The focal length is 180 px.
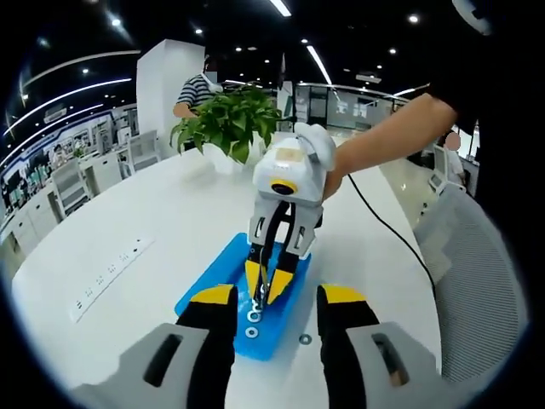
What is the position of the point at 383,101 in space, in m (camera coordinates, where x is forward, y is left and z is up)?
(4.520, -3.605, 3.473)

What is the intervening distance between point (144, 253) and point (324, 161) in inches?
14.66

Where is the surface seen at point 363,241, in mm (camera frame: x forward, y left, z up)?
(339, -181, -76)

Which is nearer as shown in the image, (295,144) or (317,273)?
(295,144)

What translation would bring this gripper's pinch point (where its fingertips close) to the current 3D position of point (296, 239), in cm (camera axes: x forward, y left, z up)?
(8.7, -2.0, 1.9)

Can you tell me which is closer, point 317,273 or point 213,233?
point 317,273

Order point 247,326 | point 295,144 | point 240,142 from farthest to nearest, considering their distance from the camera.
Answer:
1. point 240,142
2. point 247,326
3. point 295,144

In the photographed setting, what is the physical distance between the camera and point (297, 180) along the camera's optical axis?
0.160m

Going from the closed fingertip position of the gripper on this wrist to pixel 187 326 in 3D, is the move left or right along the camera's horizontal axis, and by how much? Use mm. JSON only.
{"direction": "left", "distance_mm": 43}

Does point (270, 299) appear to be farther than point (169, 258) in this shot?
No

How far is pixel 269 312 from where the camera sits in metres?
0.214

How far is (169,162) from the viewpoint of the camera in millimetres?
866

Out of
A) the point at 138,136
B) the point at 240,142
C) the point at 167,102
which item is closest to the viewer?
the point at 240,142

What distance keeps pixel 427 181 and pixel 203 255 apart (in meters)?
4.298

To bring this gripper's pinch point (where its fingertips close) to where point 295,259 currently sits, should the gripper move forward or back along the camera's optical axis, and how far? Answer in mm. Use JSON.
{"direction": "forward", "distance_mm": 79}

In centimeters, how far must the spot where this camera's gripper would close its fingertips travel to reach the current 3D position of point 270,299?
8.7

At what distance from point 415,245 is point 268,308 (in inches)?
13.47

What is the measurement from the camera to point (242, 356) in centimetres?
15.7

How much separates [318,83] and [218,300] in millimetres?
6642

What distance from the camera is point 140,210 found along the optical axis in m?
0.436

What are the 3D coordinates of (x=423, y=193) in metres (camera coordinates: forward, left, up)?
(2.340, -2.547, 0.197)

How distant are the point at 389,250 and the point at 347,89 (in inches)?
249.50

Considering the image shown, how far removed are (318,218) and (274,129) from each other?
1.578ft

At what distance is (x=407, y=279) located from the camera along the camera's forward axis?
0.242m

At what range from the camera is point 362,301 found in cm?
8.1

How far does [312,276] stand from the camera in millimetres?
272

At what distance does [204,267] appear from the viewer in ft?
0.928
